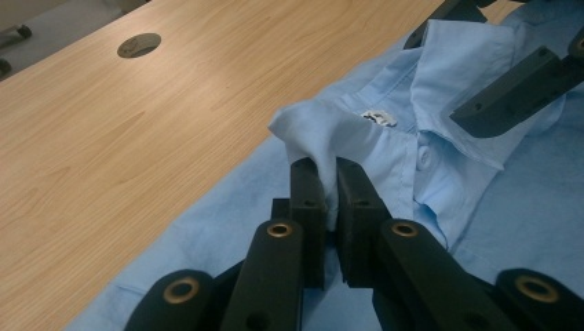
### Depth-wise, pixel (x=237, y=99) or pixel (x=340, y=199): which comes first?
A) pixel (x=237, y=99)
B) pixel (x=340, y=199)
B) pixel (x=340, y=199)

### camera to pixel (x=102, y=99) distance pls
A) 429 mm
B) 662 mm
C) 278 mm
C) 278 mm

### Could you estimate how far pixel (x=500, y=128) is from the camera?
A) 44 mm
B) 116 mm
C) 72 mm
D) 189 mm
B) 116 mm

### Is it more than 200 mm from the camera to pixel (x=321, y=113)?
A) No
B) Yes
A) No

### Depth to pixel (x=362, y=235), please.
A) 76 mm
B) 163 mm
A) 76 mm

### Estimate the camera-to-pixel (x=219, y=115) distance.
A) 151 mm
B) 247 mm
B) 247 mm

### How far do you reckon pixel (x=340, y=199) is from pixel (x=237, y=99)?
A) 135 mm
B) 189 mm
B) 189 mm

